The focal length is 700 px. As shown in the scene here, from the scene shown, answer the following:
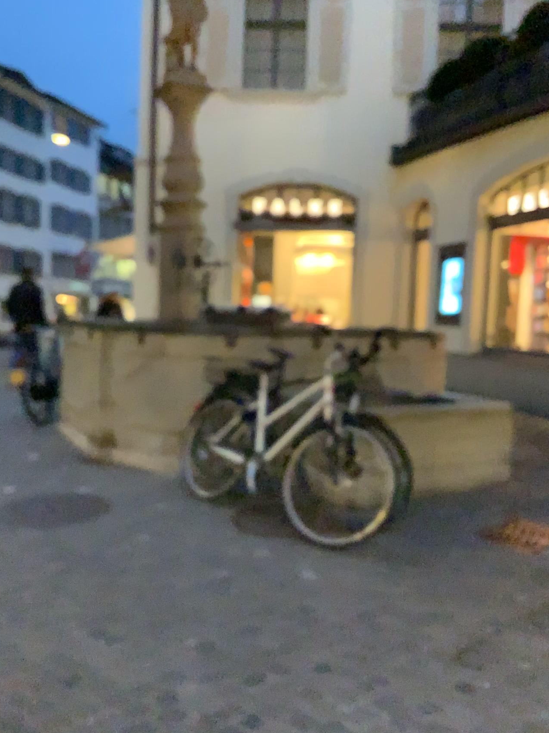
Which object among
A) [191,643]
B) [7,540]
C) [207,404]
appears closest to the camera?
[191,643]

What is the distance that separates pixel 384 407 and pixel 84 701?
9.57 feet

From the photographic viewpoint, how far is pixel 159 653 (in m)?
2.57

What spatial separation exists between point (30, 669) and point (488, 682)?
160 cm

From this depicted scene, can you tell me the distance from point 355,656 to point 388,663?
0.39 feet

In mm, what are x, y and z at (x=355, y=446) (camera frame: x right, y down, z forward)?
(448, 442, 3847)

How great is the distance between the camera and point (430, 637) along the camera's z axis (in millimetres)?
2714

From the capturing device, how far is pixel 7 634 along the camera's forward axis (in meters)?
2.71

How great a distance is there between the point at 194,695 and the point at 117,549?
4.49 feet

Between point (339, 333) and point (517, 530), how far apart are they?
150 cm

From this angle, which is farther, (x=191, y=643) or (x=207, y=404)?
(x=207, y=404)

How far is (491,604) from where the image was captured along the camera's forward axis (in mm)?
3008

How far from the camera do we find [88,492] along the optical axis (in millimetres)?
4672

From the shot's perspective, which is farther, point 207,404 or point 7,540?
point 207,404

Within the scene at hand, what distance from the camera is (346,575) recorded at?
129 inches

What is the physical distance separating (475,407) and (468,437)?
0.68ft

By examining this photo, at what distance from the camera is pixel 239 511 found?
429cm

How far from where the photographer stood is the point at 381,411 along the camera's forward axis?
4.67 meters

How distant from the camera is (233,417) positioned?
459cm

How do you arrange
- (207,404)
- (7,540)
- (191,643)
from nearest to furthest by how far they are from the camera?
(191,643) → (7,540) → (207,404)

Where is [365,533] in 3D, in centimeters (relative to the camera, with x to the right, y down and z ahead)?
(48, 88, 366)

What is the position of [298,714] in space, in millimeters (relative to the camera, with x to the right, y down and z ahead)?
(74, 1103, 2219)
